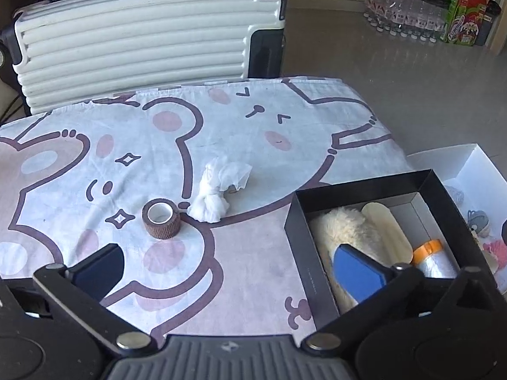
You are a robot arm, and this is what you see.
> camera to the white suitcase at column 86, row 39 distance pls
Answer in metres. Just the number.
0.453
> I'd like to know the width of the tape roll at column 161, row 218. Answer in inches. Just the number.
1.7
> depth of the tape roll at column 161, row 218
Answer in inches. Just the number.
14.7
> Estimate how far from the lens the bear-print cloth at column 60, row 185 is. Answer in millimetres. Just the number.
419
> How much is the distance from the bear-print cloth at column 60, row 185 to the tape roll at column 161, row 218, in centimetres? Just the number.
17.1
